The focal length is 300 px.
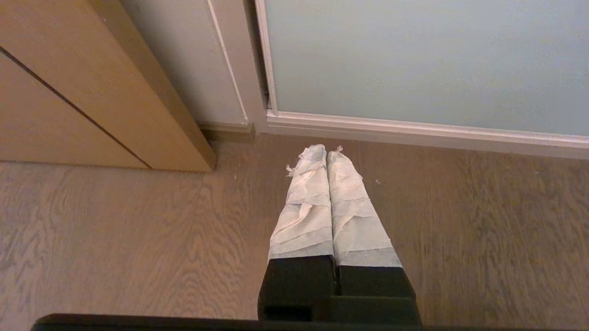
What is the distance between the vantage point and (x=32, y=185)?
0.771 metres

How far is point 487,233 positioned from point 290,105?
57.0 cm

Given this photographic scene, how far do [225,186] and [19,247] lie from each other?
0.511m

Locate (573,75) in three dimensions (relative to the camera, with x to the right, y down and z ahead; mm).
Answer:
(514, -174, 553)

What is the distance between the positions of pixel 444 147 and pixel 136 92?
28.90 inches

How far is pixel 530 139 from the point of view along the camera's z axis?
74.5 centimetres

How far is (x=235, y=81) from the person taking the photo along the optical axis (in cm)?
61.2

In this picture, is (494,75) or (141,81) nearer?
(141,81)

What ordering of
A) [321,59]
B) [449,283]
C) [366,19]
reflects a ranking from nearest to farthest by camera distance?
[366,19] → [321,59] → [449,283]

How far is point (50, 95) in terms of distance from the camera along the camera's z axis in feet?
1.536

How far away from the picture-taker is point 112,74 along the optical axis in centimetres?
40.8

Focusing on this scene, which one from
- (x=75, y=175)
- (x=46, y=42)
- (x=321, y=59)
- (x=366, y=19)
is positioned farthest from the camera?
(x=75, y=175)

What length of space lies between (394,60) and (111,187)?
73.6cm

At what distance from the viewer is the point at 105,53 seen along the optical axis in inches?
14.62

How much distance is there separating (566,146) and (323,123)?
613 mm

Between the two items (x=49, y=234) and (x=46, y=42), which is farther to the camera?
(x=49, y=234)

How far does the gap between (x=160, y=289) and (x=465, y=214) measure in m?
0.751

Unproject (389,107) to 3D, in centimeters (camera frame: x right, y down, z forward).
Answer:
(21.7, -14.5, 70.0)

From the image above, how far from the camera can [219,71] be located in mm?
571

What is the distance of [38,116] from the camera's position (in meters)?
0.540

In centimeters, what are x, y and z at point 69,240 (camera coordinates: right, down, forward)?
(-55.0, 17.3, 72.0)

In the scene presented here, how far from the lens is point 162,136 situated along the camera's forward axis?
581mm

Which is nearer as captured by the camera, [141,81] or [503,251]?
[141,81]
